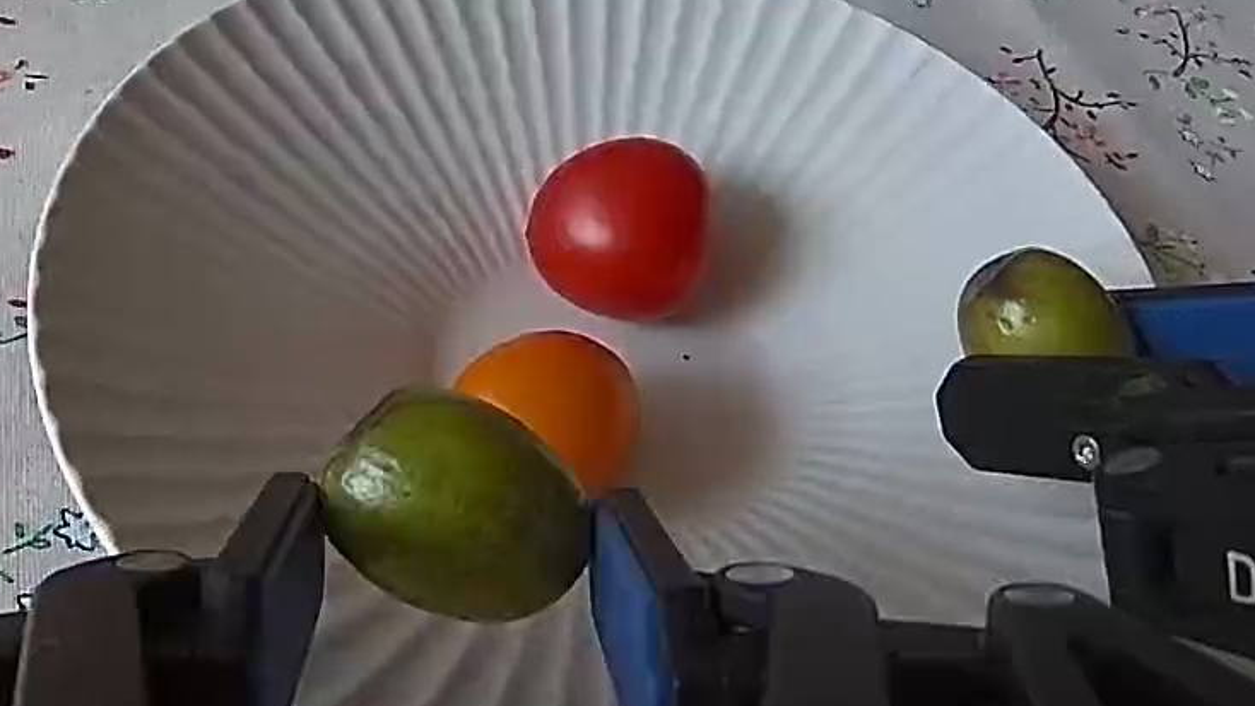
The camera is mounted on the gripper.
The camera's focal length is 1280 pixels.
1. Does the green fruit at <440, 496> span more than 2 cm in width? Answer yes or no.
Yes.
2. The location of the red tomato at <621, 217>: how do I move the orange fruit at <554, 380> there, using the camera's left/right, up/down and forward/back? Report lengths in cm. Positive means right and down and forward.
1.5, -2.7, 3.2
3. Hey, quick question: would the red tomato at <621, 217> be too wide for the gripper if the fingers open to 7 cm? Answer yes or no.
No.
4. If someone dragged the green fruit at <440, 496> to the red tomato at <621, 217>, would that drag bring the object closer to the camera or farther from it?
farther
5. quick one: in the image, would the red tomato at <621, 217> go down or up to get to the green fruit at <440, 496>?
down
